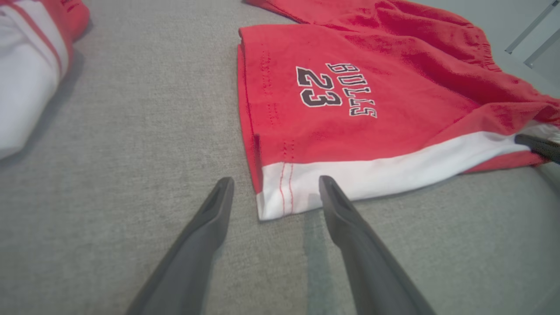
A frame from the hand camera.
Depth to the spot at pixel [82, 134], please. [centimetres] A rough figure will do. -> 11 cm
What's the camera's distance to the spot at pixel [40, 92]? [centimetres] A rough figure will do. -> 10 cm
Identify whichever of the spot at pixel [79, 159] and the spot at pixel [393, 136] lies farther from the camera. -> The spot at pixel [393, 136]
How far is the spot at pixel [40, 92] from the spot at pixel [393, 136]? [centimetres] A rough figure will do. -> 21 cm
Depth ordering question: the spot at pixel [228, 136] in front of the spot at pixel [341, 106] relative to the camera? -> Yep
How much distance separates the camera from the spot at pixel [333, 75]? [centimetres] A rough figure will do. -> 17 cm
